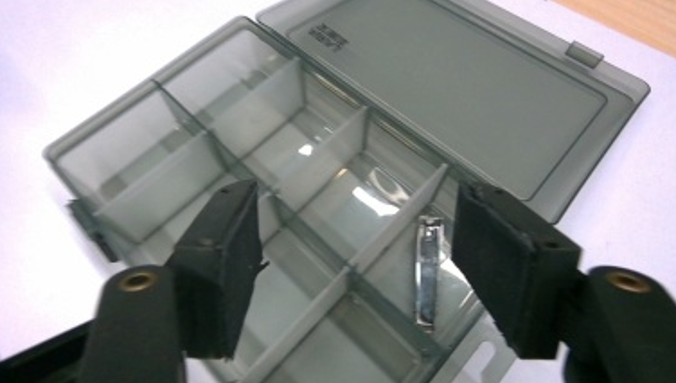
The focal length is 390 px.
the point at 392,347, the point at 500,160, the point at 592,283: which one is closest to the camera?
the point at 592,283

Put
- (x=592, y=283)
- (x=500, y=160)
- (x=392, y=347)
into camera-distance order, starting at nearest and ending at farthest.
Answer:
(x=592, y=283), (x=392, y=347), (x=500, y=160)

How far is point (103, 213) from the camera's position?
0.170m

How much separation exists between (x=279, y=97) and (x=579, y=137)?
0.560ft

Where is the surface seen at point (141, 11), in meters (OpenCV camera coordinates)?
(-0.149, -0.136, 0.286)

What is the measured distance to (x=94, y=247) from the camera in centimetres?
20.6

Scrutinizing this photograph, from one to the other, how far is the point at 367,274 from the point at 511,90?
0.472 ft

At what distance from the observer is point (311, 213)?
21.2 cm

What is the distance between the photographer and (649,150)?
0.225m

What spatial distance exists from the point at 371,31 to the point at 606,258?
0.191 meters

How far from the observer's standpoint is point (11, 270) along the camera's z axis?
0.659 ft

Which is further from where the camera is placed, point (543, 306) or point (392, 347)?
point (392, 347)

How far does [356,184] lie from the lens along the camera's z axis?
0.219m

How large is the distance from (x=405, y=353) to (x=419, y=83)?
156 millimetres

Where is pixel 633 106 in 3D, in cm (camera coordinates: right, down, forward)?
(17.1, -4.9, 22.9)

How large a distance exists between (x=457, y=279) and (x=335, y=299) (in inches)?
2.50

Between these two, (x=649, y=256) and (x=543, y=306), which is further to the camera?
(x=649, y=256)

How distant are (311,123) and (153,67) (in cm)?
12.1

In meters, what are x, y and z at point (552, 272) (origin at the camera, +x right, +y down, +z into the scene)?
(0.037, 0.014, 0.069)

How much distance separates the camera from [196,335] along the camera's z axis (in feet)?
0.211

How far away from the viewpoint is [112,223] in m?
0.179

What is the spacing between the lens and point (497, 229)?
0.262ft

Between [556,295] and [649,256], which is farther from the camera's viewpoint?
[649,256]
